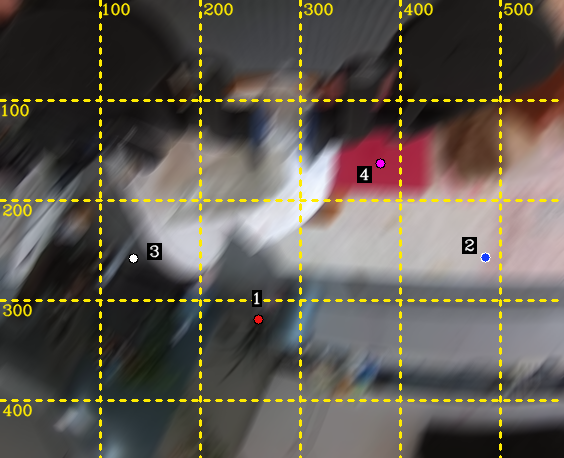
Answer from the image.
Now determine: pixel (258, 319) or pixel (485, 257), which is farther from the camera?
Pixel (258, 319)

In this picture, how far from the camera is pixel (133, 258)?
3.02 metres

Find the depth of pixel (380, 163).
0.27 metres

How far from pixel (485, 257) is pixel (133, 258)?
3.35 metres

